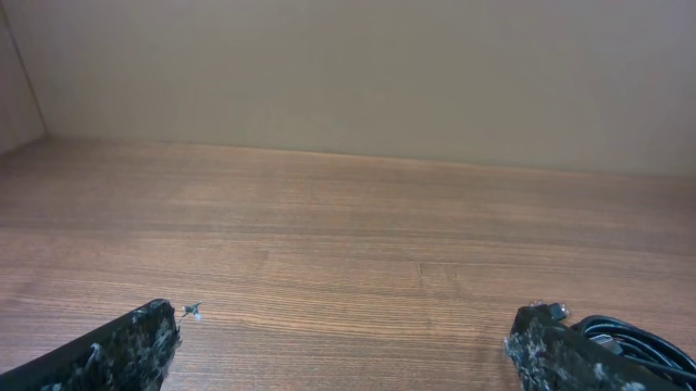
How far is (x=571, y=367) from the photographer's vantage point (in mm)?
72

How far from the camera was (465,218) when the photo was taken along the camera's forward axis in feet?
1.531

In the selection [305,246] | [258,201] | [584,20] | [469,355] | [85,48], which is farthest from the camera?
[85,48]

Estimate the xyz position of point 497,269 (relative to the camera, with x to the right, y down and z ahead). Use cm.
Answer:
(16.1, 8.0, 38.1)

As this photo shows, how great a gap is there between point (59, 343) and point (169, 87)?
1.436 ft

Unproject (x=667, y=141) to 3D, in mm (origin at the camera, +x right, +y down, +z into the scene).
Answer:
(544, -94, 596)

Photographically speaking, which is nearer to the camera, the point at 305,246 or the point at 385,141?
the point at 305,246

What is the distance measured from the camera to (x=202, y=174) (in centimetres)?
52.3

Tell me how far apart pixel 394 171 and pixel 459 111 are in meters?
0.149

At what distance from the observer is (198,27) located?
1.761 ft

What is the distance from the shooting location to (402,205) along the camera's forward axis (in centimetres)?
48.3

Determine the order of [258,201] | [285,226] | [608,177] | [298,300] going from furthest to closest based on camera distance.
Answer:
[608,177], [258,201], [285,226], [298,300]

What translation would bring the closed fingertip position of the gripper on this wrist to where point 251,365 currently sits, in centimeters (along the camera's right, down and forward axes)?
(-7.3, 9.4, 17.1)

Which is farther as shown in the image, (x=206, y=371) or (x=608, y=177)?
(x=608, y=177)

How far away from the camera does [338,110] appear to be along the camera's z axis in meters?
0.594

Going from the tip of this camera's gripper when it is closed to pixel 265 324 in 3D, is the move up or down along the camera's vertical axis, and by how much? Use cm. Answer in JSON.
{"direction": "down", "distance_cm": 7.5}

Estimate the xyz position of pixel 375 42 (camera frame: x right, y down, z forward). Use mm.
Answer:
(41, -236, 539)

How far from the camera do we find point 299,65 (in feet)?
1.838

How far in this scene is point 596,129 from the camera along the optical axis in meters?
0.591

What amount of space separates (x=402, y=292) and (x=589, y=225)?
0.306m

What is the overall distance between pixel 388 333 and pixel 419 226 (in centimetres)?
17.3

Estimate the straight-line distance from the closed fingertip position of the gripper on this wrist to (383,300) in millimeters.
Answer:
248

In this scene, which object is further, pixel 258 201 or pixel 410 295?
pixel 258 201

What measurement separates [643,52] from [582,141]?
0.150 meters

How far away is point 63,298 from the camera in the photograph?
0.309m

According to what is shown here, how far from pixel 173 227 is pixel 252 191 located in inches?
4.55

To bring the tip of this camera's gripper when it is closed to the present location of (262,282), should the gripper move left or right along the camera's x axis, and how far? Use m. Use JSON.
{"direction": "left", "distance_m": 0.082}
